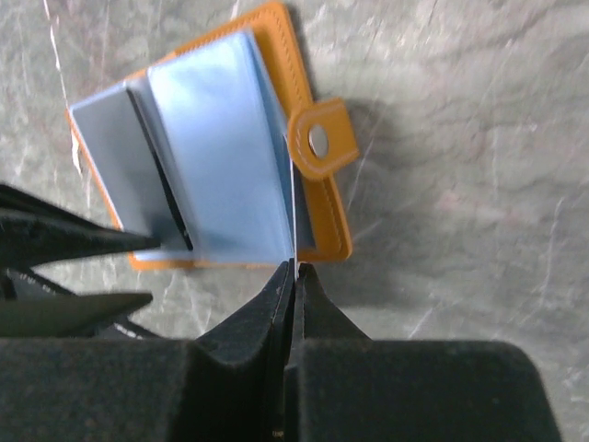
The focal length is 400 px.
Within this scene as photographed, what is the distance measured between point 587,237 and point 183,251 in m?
0.175

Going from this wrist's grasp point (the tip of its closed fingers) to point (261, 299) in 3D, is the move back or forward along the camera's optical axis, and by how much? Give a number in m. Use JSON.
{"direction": "back", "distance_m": 0.046}

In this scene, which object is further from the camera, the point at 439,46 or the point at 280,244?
the point at 280,244

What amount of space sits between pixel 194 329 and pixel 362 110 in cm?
17.3

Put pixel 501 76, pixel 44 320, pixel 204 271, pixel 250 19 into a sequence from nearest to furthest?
pixel 501 76, pixel 250 19, pixel 44 320, pixel 204 271

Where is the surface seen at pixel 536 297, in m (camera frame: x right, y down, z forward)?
(0.083, 0.027, 0.134)

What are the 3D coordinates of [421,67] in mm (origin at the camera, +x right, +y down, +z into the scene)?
(42, -51, 130)

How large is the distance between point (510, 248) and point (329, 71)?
0.090 m

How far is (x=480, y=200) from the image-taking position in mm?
133

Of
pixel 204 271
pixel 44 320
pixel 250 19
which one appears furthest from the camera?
pixel 204 271

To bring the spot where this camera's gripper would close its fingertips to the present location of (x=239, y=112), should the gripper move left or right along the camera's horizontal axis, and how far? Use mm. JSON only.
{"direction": "left", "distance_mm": 23}

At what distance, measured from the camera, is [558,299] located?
5.11 inches

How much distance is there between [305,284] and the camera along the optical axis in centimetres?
11.5

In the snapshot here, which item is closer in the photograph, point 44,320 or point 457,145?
point 457,145

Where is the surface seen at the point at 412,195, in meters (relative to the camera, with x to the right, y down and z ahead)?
(0.044, -0.009, 0.146)

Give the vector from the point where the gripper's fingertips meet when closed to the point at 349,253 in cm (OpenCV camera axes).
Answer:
(2.2, -0.4, 1.7)

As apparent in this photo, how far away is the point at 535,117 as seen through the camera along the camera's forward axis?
117 millimetres

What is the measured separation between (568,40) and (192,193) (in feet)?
0.508

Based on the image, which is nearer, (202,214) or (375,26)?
(375,26)

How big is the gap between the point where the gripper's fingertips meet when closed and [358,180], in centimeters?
4.2

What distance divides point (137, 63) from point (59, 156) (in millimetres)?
109

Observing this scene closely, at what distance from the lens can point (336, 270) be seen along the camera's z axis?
0.577 feet

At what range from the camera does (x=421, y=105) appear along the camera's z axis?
134mm

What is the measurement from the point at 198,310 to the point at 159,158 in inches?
3.83

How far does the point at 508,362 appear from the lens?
0.102 ft

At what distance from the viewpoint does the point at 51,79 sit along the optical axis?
24.6 centimetres

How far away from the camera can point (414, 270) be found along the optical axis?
6.11 inches
